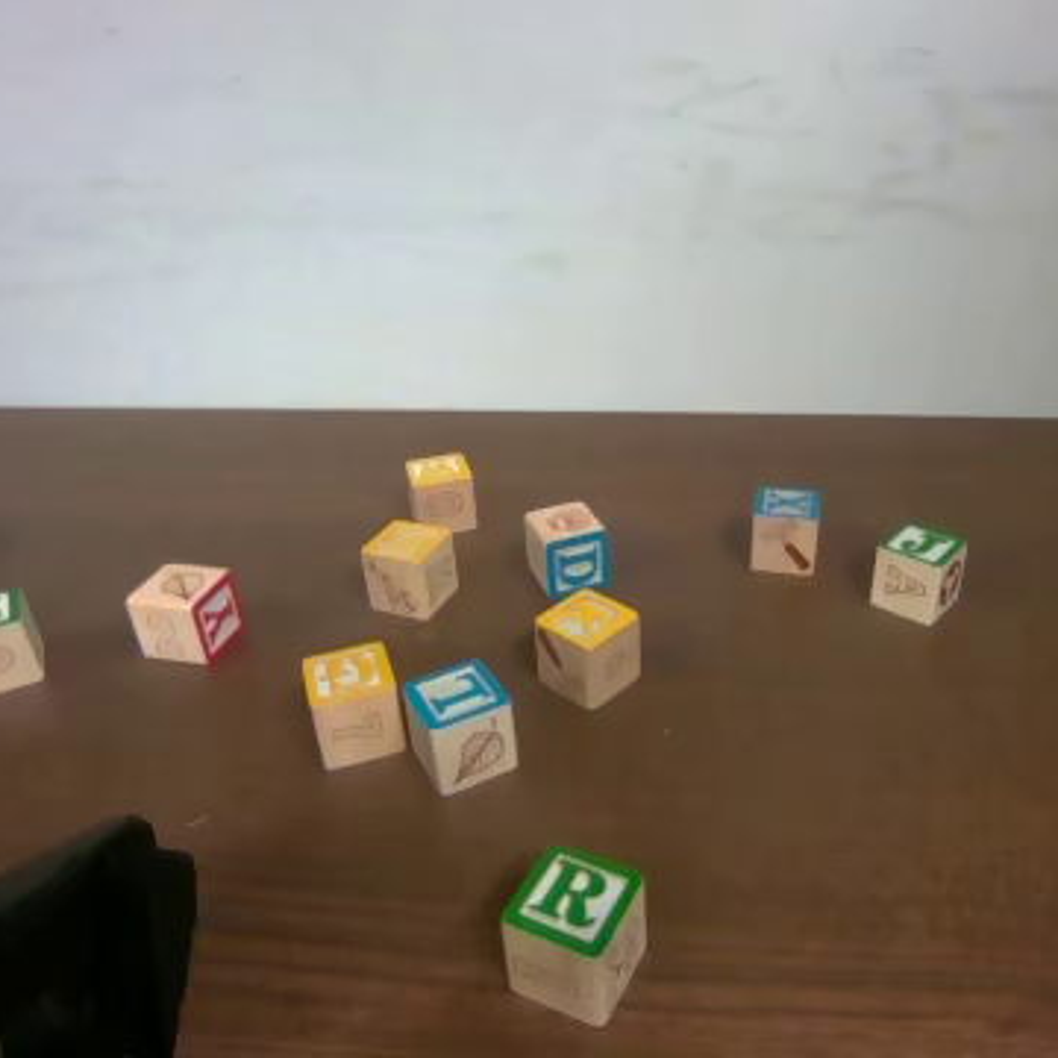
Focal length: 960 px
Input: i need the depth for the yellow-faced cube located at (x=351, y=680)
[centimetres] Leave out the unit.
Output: 34.3
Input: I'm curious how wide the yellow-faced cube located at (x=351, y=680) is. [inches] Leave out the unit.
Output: 1.2
